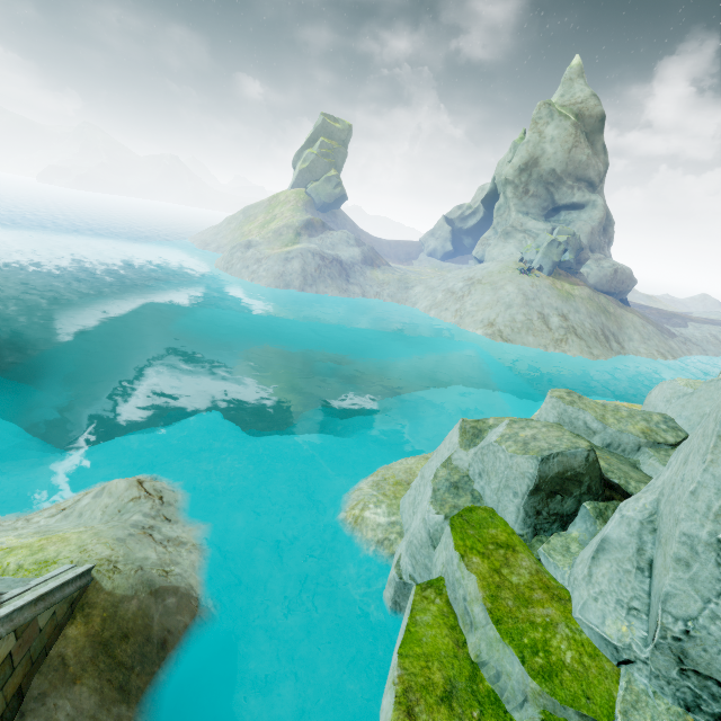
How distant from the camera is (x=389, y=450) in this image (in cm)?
1580

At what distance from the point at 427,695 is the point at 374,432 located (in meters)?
12.5

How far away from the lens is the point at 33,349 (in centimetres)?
3002

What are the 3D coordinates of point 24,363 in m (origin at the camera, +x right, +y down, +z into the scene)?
(-27.18, 0.23, 29.14)

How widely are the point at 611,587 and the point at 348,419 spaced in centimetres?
1646

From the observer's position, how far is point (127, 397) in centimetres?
2722

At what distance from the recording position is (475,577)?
237 inches

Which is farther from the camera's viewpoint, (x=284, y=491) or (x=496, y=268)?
(x=496, y=268)

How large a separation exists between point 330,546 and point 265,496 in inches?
108

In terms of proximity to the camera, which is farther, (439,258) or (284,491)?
(439,258)

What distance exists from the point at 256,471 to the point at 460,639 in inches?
345

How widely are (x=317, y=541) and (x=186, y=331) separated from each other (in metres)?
30.2

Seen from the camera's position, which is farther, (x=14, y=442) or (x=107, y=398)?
(x=107, y=398)

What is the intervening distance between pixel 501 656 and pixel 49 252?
7762 cm

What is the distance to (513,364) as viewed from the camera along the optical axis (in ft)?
109

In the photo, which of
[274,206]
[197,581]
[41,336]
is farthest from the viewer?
[274,206]

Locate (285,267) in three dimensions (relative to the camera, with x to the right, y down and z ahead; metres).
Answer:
(-8.90, -11.05, 42.84)

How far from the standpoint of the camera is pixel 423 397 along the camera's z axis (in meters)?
24.2

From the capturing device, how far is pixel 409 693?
197 inches

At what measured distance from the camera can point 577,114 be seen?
46.9 metres

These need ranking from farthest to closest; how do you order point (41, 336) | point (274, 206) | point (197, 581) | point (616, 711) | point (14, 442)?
point (274, 206), point (41, 336), point (14, 442), point (197, 581), point (616, 711)

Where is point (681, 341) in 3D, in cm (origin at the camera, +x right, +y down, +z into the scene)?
(4073, -236, 4581)

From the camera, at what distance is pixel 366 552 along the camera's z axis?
399 inches
